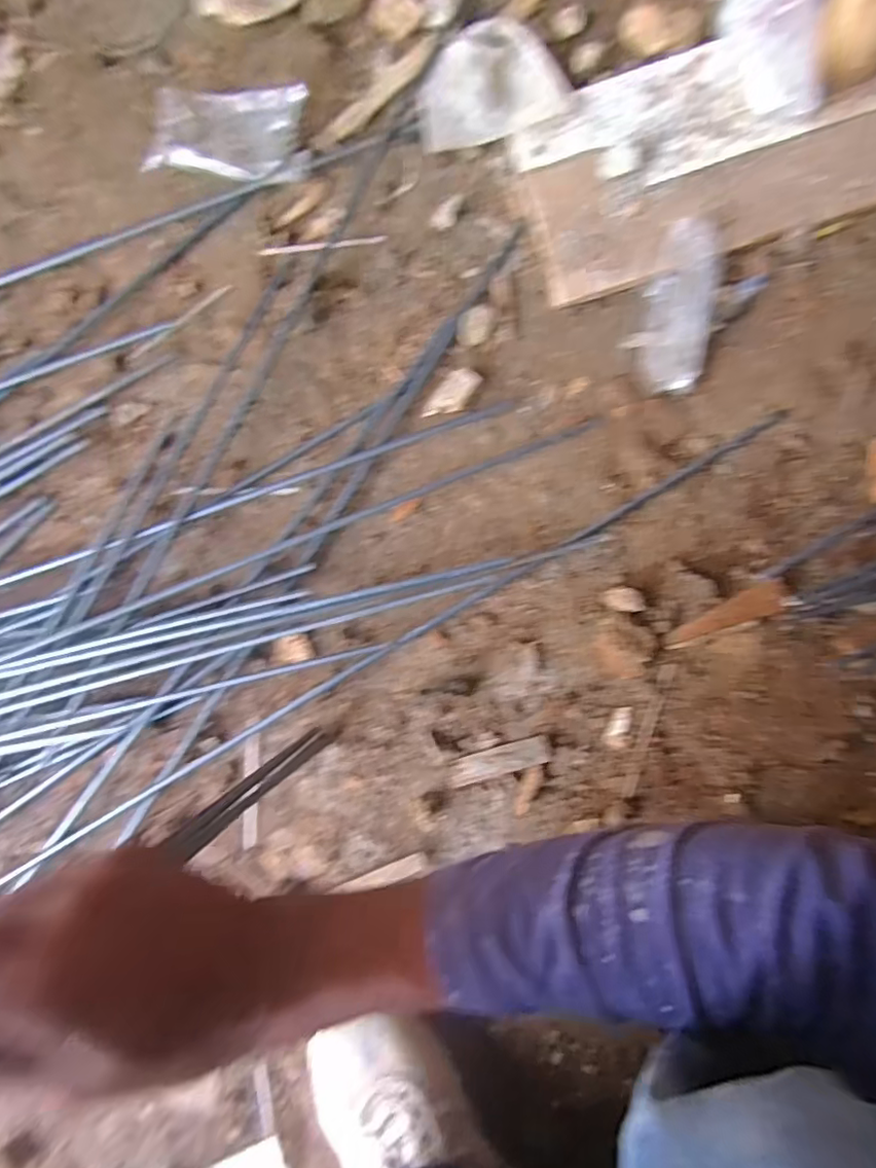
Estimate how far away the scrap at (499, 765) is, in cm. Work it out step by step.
Edges: (448, 776), (550, 748)
True size ≈ 8.8 cm
Apparent size = √((550 - 448)² + (776 - 748)²) = 106 px
Focal length ≈ 580 px
Distance = focal length · true size / apparent size = 580 · 8.8 / 106 = 48.2 cm
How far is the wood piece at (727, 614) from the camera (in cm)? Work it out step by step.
Edges: (667, 637), (788, 595)
True size ≈ 10.2 cm
Apparent size = √((788 - 667)² + (637 - 595)²) = 128 px
Distance = focal length · true size / apparent size = 580 · 10.2 / 128 = 46.2 cm
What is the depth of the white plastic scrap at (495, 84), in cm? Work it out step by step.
Edges: (422, 143), (569, 82)
True size ≈ 13.3 cm
Apparent size = √((569 - 422)² + (143 - 82)²) = 159 px
Distance = focal length · true size / apparent size = 580 · 13.3 / 159 = 48.5 cm
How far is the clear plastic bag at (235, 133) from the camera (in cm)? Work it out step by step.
Edges: (143, 162), (307, 158)
True size ≈ 14.3 cm
Apparent size = √((307 - 143)² + (162 - 158)²) = 164 px
Distance = focal length · true size / apparent size = 580 · 14.3 / 164 = 50.6 cm
